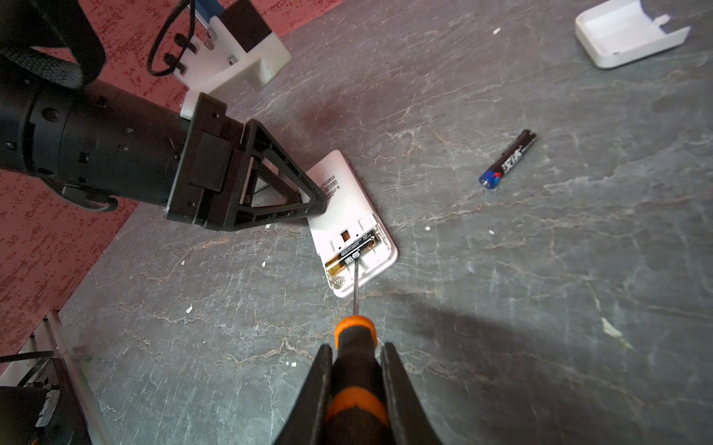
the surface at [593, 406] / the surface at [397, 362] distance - 9.3 cm.
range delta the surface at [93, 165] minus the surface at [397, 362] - 5.7 cm.
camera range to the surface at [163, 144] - 14.0 cm.
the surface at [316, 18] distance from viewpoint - 56.6 cm.
